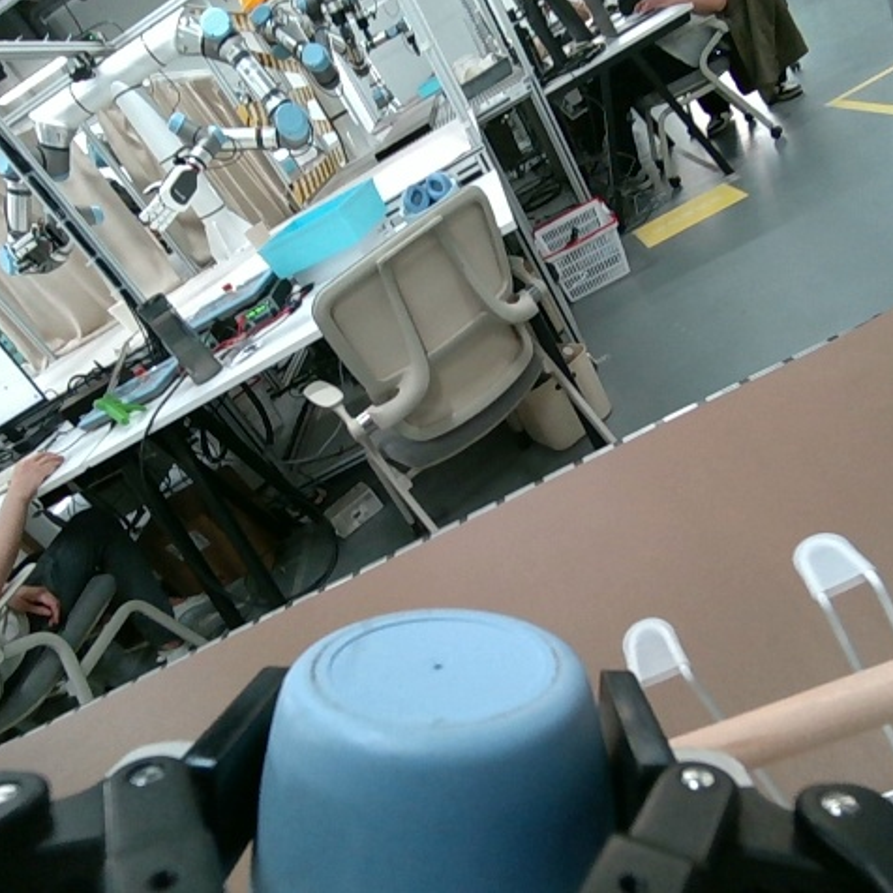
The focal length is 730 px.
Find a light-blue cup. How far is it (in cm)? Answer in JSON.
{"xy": [436, 751], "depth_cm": 10.8}
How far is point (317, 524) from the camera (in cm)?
250.9
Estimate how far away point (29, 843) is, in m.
0.10
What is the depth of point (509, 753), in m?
0.11
